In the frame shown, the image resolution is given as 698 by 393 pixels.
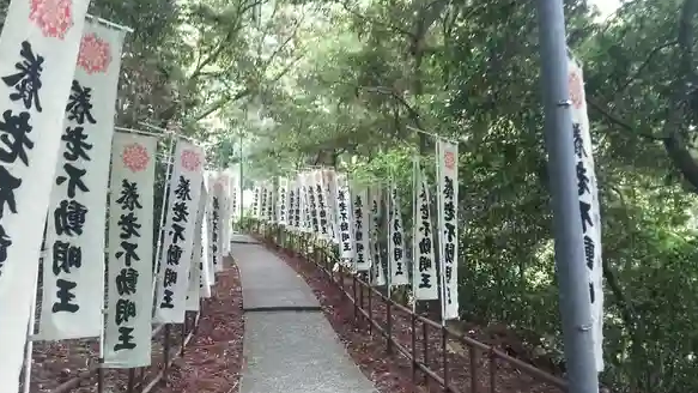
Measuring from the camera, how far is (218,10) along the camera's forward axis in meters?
13.7

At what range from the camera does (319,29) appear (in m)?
17.8

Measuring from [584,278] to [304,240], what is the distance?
805 inches

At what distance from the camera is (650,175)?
30.9ft

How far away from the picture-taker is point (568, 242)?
3.46 meters

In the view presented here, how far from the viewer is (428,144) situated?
1342 centimetres

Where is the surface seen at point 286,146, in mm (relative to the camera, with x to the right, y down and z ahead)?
(-1921, -1531, 21559)

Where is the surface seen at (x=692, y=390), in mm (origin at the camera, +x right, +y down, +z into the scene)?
(4528, 2551, 9390)

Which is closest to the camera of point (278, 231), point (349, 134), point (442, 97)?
point (442, 97)

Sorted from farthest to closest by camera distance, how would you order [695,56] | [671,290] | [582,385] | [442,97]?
[442,97] > [671,290] > [695,56] > [582,385]

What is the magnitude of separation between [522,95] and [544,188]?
1781 millimetres

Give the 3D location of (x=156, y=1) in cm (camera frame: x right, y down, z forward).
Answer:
(-223, -225, 805)

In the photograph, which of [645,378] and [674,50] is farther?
[645,378]

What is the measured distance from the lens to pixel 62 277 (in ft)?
14.7

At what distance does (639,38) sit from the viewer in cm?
745

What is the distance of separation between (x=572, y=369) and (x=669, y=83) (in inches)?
185

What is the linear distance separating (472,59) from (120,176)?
156 inches

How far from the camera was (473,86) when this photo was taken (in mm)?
7672

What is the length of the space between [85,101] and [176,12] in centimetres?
555

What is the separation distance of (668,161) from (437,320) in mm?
5340

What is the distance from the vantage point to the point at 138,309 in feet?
19.5

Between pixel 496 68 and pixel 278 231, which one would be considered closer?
pixel 496 68

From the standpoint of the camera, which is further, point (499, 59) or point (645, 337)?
point (645, 337)
